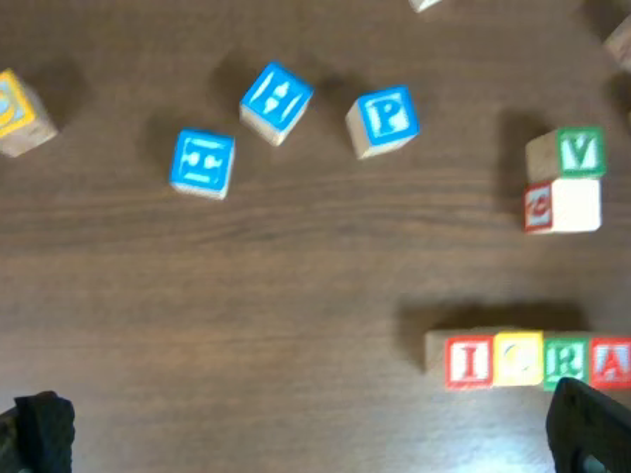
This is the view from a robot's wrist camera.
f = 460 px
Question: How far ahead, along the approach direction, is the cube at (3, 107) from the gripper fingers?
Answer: Approximately 18.4 centimeters.

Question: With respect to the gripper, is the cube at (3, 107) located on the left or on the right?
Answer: Hmm, left.

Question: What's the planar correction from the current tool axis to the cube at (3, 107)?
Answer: You'd move 15.8 centimeters left and 3.5 centimeters up.

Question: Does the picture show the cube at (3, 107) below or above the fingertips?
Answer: In the picture, the cube at (3, 107) is above the fingertips.

